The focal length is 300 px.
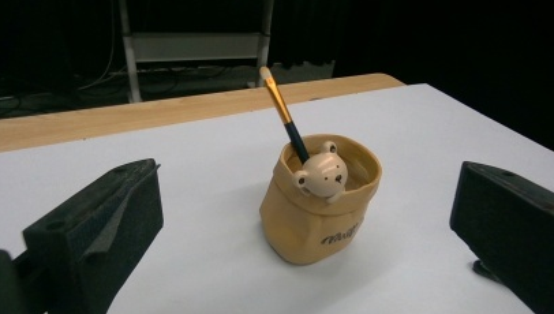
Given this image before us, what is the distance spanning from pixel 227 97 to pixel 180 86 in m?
1.544

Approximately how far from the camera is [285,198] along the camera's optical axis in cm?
20.8

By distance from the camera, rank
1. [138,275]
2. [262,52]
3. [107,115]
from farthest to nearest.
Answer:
1. [262,52]
2. [107,115]
3. [138,275]

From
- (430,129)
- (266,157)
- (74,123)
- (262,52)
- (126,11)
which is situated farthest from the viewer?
(262,52)

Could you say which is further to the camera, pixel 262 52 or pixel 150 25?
pixel 262 52

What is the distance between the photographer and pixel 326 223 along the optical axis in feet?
0.664

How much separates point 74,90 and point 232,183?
4.621 feet

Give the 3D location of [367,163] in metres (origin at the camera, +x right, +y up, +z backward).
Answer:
(0.071, -0.005, -0.232)

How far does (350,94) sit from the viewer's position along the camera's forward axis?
49.9cm

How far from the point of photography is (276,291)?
8.43 inches

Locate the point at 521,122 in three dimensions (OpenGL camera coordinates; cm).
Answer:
(84.7, 12.0, -101.7)

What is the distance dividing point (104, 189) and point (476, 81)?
1.362 m

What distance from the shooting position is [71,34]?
4.545 feet

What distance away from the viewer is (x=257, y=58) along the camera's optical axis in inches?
71.44

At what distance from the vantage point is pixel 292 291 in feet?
0.708

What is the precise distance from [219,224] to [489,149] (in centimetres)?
40.0

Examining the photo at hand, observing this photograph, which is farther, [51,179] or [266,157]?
[266,157]

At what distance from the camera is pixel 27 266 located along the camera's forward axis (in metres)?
0.054

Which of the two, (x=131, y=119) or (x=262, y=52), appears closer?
(x=131, y=119)

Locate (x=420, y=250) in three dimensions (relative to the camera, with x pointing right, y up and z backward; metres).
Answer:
(0.128, -0.083, -0.262)

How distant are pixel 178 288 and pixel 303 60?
7.751ft

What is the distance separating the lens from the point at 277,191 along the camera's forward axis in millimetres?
216

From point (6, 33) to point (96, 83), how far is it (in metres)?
0.564
